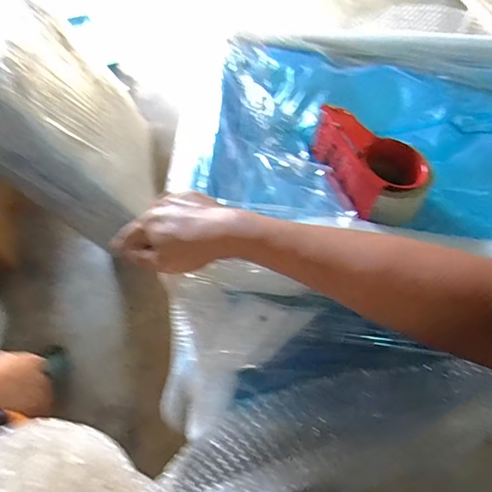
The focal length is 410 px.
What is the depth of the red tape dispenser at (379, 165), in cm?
49.8
